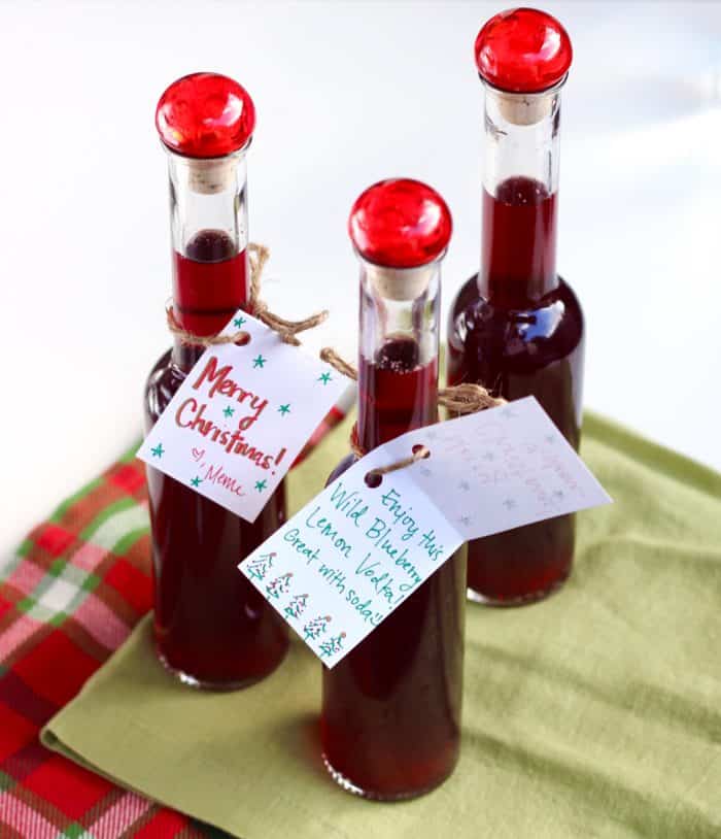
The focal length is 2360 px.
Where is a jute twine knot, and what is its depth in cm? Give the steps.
Location: (446, 396)
Edges: (320, 357), (504, 404)
Size in the image = sqrt((504 - 320)**2 + (404 - 357)**2) = 190 px
Physical size ~ 7.1 cm
Depth = focal length * physical size / size in the image = 2360 * 7.1 / 190 = 88.2 cm
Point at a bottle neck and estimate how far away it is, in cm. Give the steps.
Location: (519, 198)
Edges: (515, 307), (523, 95)
Size in the image = sqrt((523 - 515)**2 + (307 - 95)**2) = 212 px
Physical size ~ 8.6 cm
Depth = focal length * physical size / size in the image = 2360 * 8.6 / 212 = 95.7 cm
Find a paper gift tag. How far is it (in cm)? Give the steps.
Location: (415, 518)
Edges: (270, 602), (560, 435)
Size in the image = sqrt((560 - 270)**2 + (602 - 435)**2) = 335 px
Physical size ~ 12.5 cm
Depth = focal length * physical size / size in the image = 2360 * 12.5 / 335 = 88.1 cm
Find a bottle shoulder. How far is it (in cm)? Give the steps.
Location: (517, 323)
Edges: (448, 323), (583, 325)
Size in the image = sqrt((583 - 448)**2 + (325 - 323)**2) = 135 px
Physical size ~ 5.6 cm
Depth = focal length * physical size / size in the image = 2360 * 5.6 / 135 = 97.9 cm
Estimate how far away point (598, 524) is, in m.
1.094
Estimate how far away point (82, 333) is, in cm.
111.9
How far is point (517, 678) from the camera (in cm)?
100.6
